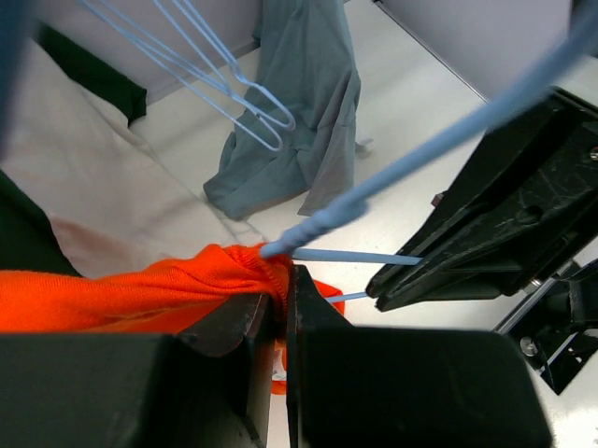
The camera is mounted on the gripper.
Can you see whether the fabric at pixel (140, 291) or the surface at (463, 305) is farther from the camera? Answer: surface at (463, 305)
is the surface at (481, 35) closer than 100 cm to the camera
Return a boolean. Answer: True
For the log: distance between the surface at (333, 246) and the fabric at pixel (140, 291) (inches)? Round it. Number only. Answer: 20
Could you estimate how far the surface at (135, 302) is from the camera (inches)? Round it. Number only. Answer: 5
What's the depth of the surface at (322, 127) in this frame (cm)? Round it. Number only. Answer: 50
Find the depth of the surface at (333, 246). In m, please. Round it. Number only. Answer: 0.62
